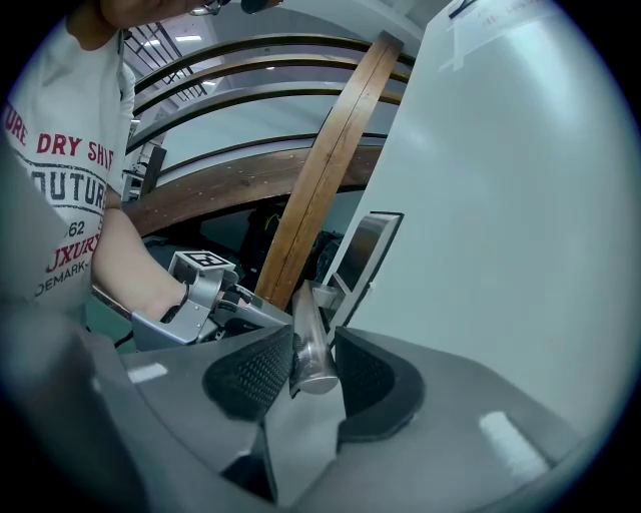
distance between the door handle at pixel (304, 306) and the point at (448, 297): 5 in
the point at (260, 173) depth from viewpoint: 24 in
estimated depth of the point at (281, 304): 26 in
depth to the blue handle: Not in view
